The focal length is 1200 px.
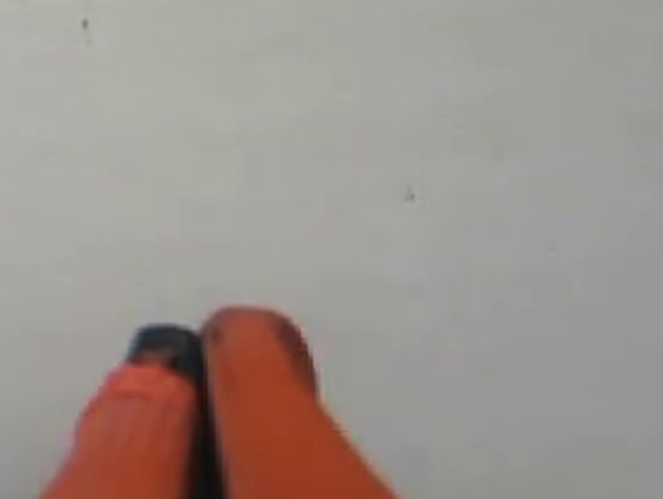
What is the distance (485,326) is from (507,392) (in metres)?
0.026

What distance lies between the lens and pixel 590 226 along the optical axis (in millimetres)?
412

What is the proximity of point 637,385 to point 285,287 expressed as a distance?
10.9 cm

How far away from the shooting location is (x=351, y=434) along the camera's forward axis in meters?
0.354

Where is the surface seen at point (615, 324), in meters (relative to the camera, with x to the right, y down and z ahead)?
(0.084, 0.021, 0.380)

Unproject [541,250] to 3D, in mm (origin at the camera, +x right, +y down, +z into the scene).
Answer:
(67, 0, 405)

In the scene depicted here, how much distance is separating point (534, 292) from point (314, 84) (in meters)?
0.139

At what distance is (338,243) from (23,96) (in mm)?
163

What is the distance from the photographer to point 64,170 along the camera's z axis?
1.479ft

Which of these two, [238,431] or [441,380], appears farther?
[441,380]

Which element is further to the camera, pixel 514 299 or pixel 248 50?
pixel 248 50

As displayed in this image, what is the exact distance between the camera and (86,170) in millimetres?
450

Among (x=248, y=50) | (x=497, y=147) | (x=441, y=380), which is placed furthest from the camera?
(x=248, y=50)

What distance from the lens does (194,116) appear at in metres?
0.471

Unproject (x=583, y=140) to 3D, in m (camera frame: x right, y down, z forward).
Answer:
(0.090, -0.040, 0.444)

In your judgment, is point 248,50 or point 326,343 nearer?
point 326,343

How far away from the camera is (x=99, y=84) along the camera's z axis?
1.616 ft

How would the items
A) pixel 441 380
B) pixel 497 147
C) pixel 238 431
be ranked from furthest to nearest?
pixel 497 147, pixel 441 380, pixel 238 431

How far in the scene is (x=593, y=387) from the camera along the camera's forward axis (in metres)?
0.363

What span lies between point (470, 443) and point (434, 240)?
83mm

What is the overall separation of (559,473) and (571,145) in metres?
0.142

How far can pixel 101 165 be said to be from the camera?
0.451m

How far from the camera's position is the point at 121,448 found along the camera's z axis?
0.092 m
